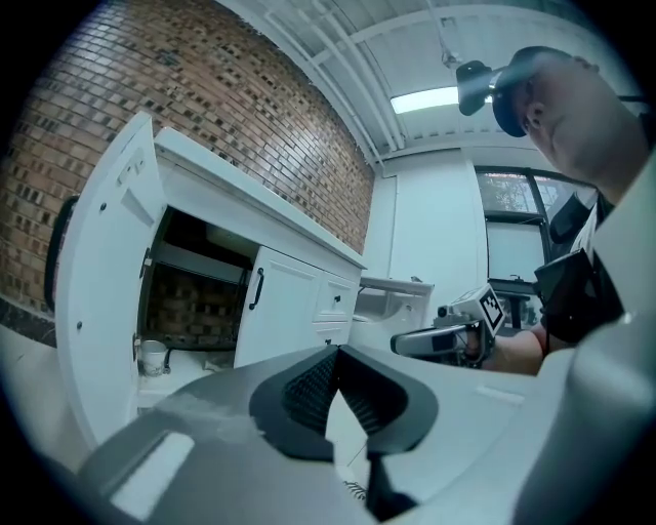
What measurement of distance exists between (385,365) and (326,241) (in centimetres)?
56.4

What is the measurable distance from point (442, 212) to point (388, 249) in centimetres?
78.9

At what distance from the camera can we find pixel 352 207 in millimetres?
1685

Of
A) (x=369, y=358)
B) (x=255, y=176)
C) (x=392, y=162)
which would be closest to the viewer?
(x=369, y=358)

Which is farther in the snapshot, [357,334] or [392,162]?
[392,162]

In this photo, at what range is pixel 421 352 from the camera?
0.165m

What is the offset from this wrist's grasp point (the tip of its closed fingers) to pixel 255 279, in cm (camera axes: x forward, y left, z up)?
(30.4, 22.2, 1.0)

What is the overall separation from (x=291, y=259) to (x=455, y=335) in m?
0.482

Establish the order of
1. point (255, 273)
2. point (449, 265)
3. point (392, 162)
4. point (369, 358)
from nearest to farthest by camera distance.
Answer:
point (369, 358), point (255, 273), point (449, 265), point (392, 162)

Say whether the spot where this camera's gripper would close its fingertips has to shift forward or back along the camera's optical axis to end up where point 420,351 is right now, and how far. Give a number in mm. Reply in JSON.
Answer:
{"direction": "forward", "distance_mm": 55}

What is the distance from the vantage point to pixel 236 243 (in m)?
0.480

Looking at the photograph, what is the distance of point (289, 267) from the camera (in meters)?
0.516

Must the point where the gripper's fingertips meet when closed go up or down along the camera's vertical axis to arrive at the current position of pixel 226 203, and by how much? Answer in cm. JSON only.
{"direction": "up", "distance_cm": 20.6}

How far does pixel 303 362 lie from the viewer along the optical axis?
7.5cm

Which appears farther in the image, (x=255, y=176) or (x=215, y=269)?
(x=255, y=176)

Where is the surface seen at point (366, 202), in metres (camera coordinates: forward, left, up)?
(1.985, -0.481, 0.836)

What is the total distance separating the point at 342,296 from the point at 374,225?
149.7 cm

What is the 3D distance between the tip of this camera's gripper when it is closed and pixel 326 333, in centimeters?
66.4

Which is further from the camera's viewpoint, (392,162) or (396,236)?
(392,162)

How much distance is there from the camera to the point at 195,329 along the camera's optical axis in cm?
55.9

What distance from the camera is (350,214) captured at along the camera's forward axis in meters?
1.659

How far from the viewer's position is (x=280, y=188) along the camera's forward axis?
0.937 meters

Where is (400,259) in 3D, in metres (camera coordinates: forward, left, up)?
(1.710, -0.807, 0.049)

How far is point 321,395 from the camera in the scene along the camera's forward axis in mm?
76

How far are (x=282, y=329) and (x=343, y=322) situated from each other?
16.67 inches

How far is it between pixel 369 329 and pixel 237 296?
34.73 inches

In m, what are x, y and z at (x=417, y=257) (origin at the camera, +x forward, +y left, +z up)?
(1.604, -0.974, 0.070)
